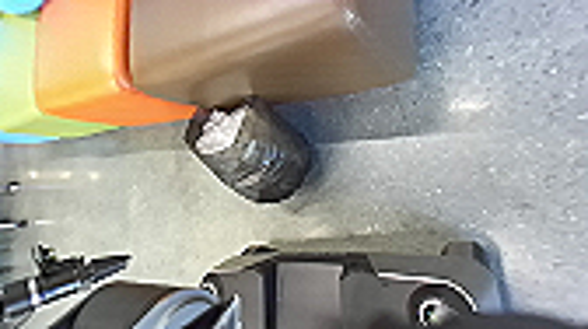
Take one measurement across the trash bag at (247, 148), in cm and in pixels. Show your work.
Actual span ~ 21.0 cm
Edges: (219, 177), (279, 118)
Span in pixels = sqrt((279 - 219)**2 + (177 - 118)**2) = 84 px
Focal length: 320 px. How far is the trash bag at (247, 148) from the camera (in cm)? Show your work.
Depth = focal length * actual span / span in pixels = 320 * 21.0 / 84 = 80.0 cm
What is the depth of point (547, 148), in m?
0.649
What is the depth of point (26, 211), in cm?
243.7
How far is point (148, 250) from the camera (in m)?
1.458
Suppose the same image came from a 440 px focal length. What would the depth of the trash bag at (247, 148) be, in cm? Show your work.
Depth = focal length * actual span / span in pixels = 440 * 21.0 / 84 = 110.0 cm
